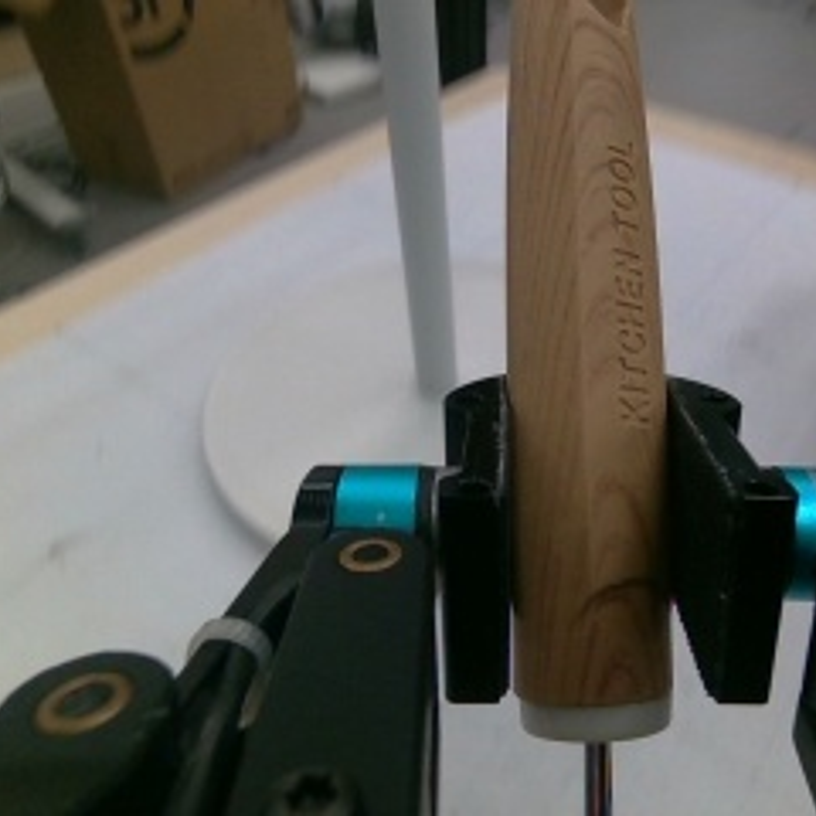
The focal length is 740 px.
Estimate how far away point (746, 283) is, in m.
0.432
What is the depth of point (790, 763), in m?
0.238
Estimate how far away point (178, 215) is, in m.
1.648
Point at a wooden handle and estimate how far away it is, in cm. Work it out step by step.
Position in the image: (586, 324)
Endpoints: (508, 371), (661, 369)
Span in pixels = √((661 − 508)² + (371 − 369)²) = 153 px
Real span ≈ 1.8 cm
Depth = focal length × real span / span in pixels = 740 × 1.8 / 153 = 8.7 cm
